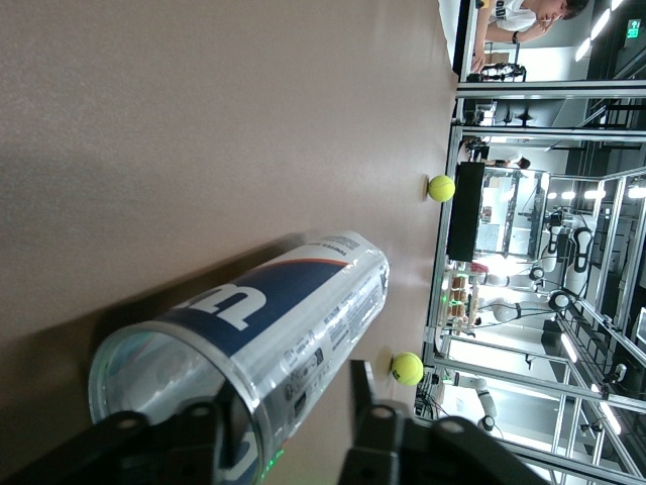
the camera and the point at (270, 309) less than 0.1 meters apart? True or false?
False.
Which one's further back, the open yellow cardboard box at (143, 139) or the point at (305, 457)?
Can't see any open yellow cardboard box.
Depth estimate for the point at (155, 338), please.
0.162 meters.
